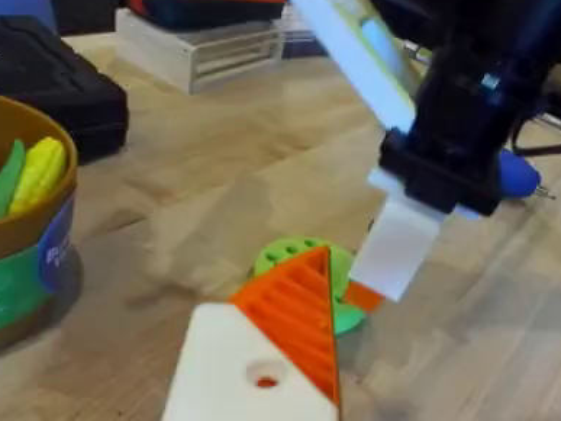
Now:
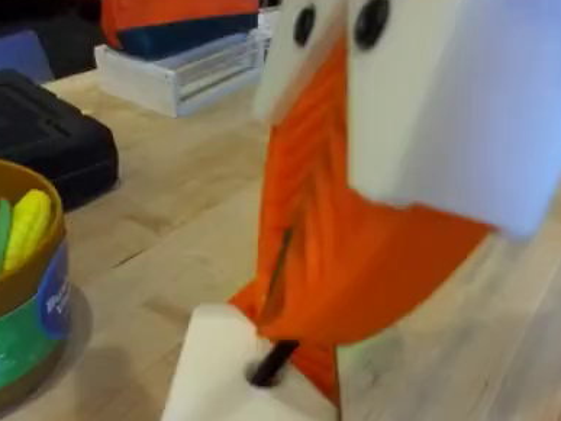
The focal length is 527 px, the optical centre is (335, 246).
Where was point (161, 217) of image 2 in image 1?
[165, 188]
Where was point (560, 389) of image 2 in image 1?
[538, 415]
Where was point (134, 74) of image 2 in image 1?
[153, 43]
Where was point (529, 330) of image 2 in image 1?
[514, 353]
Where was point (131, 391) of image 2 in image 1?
[116, 356]
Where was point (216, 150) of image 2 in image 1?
[226, 131]
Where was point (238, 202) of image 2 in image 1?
[242, 186]
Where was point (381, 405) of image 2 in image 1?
[365, 406]
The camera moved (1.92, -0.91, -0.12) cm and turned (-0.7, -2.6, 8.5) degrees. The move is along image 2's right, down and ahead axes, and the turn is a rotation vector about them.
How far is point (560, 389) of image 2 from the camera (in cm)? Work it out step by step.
Match in image 1: (538, 415)
Lens distortion: small
With the camera's turn undone = (538, 415) rotated by (0.7, 2.6, -8.5) degrees = (588, 377)
Parallax in x = 588 − 560 = 28 px
Pixels from centre = 588 − 335 = 253 px
Depth = (focal length × move right − pixels from centre × move ahead) ÷ parallax = (527 × 1.92 − 253 × (-0.12)) ÷ 28 = (1011.84 − (-30.36)) ÷ 28 = 1042.2 ÷ 28 = 37.2 cm
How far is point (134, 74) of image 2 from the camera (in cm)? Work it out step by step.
Match in image 1: (153, 43)
Lens distortion: small
With the camera's turn undone = (153, 43) rotated by (0.7, 2.6, -8.5) degrees = (151, 66)
Parallax in x = 151 − 134 = 17 px
Pixels from centre = 151 − 335 = -184 px
Depth = (focal length × move right − pixels from centre × move ahead) ÷ parallax = (527 × 1.92 − (-184) × (-0.12)) ÷ 17 = (1011.84 − 22.08) ÷ 17 = 989.76 ÷ 17 = 58.2 cm
